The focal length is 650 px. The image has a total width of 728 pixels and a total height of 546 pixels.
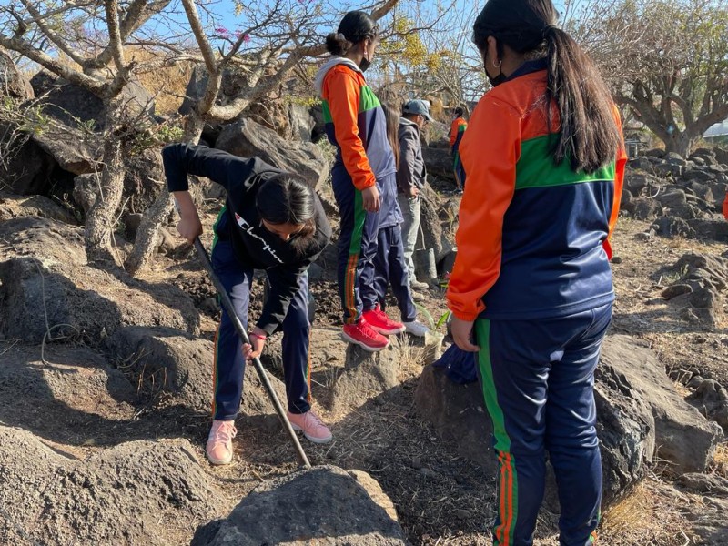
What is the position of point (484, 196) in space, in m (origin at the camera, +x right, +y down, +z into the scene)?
(0.35, -0.22, 1.86)

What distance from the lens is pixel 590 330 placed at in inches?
79.5

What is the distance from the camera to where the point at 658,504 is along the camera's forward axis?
2.91 metres

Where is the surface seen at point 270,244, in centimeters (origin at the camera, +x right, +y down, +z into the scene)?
(-39, -12, 273)

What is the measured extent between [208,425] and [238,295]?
692mm

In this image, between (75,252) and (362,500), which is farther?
(75,252)

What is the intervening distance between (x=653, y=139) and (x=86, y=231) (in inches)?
1267

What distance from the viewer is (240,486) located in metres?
2.82

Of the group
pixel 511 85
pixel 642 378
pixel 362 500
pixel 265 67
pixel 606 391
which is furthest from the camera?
pixel 265 67

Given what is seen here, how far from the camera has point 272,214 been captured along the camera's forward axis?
2.52m

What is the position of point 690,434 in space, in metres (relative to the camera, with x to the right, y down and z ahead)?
(1.63, 0.81, 3.23)

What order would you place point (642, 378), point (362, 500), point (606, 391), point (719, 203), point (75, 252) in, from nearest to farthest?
point (362, 500) < point (606, 391) < point (642, 378) < point (75, 252) < point (719, 203)

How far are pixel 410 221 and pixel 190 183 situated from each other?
2659mm

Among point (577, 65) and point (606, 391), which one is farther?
point (606, 391)

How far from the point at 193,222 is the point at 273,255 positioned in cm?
56

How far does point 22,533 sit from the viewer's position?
7.01 ft

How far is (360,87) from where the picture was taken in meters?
3.64

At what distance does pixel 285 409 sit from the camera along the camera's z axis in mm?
3318

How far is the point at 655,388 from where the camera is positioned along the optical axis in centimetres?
346

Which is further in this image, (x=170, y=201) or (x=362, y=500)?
(x=170, y=201)

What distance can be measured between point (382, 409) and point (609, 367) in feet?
3.94

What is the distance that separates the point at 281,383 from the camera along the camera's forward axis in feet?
11.7

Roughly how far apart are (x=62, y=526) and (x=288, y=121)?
25.8ft
